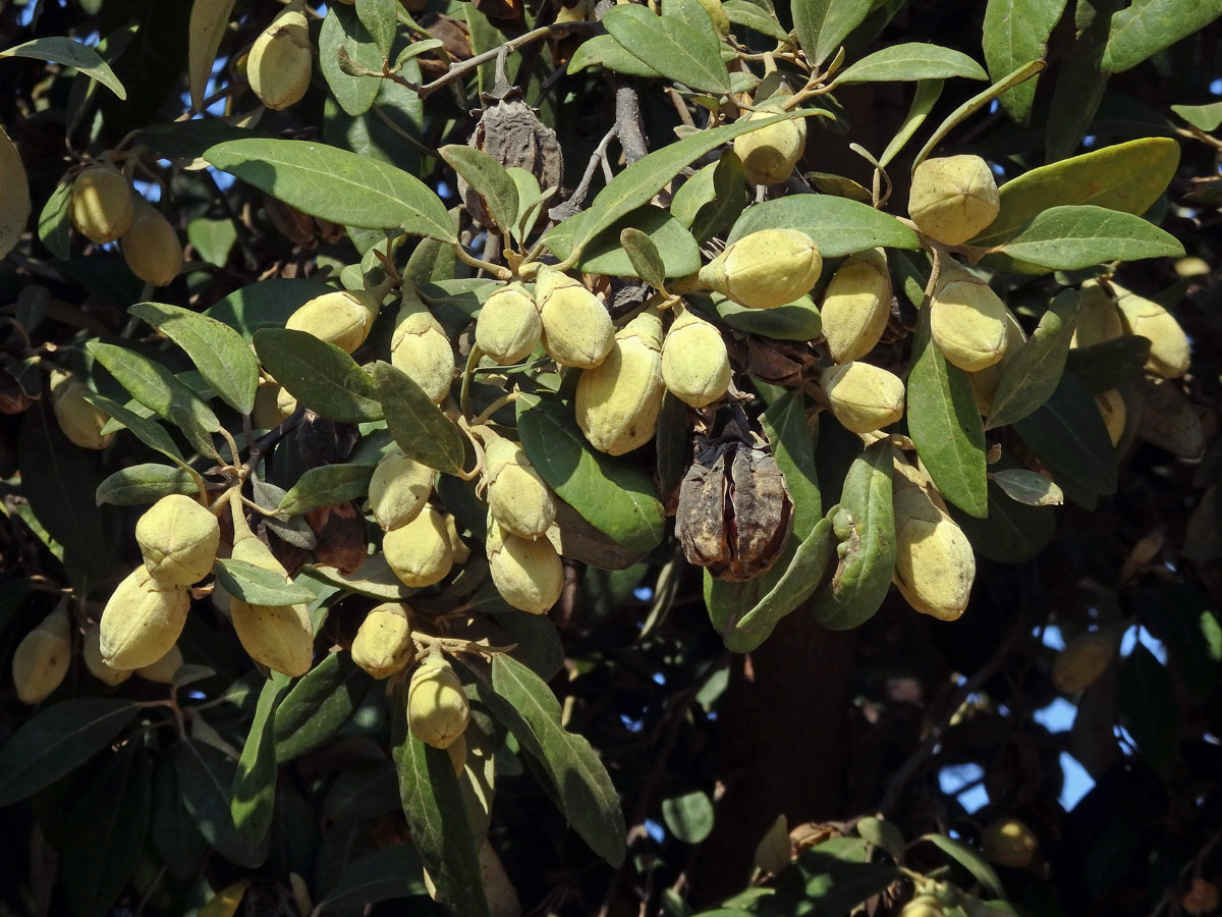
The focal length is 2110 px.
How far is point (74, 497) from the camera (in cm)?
70.7
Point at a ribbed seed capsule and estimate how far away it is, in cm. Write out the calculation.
Location: (623, 389)
Endpoints: (603, 451), (652, 312)
Apparent span = sqrt((652 - 603)^2 + (451 - 312)^2) = 147 px
Actual span ≈ 3.5 cm
Distance from the camera = focal length * actual span / apparent span = 2110 * 3.5 / 147 = 50.2 cm
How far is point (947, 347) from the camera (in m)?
0.510
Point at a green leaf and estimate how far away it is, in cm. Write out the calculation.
Location: (336, 184)
Endpoints: (209, 148), (451, 221)
Apparent span = sqrt((451 - 209)^2 + (221 - 148)^2) = 253 px
Actual span ≈ 6.5 cm
Distance from the camera = focal length * actual span / apparent span = 2110 * 6.5 / 253 = 54.2 cm
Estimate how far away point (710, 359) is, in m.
0.486
